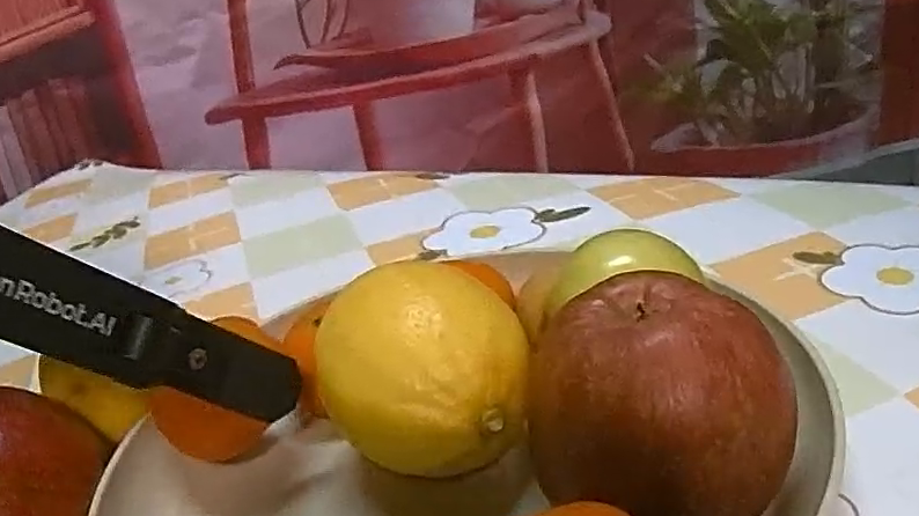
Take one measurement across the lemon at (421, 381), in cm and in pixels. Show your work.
True size ~ 5.4 cm
Opposite edges: (421, 263), (421, 476)
Size in pixels = 476 - 263 = 213 px
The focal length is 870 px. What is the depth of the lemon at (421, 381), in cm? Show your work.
Distance from the camera = focal length * true size / size in pixels = 870 * 5.4 / 213 = 22.1 cm
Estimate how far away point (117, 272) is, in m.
0.413
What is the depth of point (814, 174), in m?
1.149
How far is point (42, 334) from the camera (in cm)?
13.8
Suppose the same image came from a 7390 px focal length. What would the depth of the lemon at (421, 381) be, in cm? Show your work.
Distance from the camera = focal length * true size / size in pixels = 7390 * 5.4 / 213 = 187.4 cm
